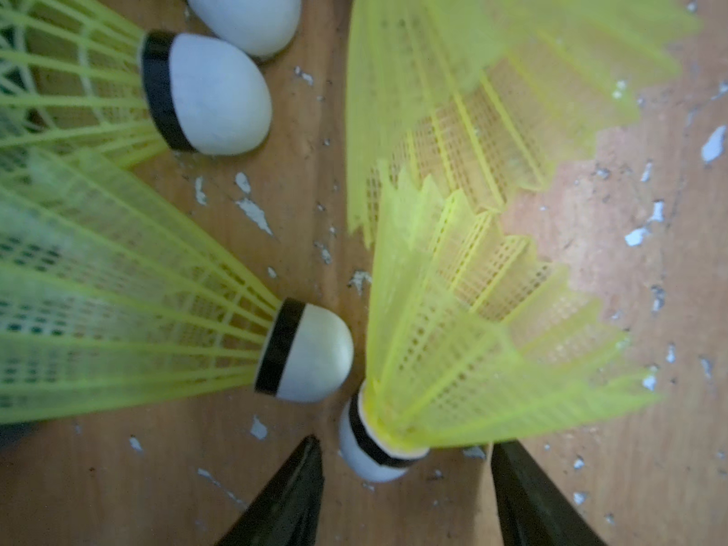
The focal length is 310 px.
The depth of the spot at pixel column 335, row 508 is 12 cm.
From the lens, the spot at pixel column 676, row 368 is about 9 cm away.
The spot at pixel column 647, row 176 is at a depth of 8 cm.
